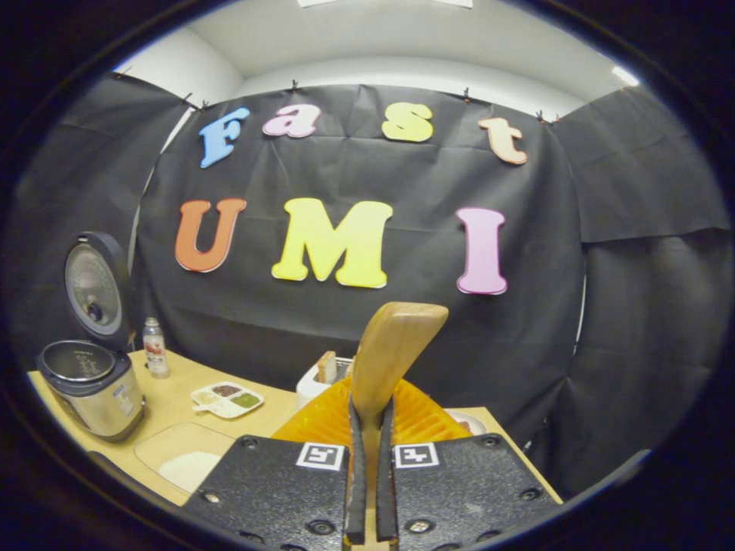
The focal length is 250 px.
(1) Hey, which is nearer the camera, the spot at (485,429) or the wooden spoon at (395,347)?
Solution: The wooden spoon at (395,347).
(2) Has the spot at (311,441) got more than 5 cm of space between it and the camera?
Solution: Yes.
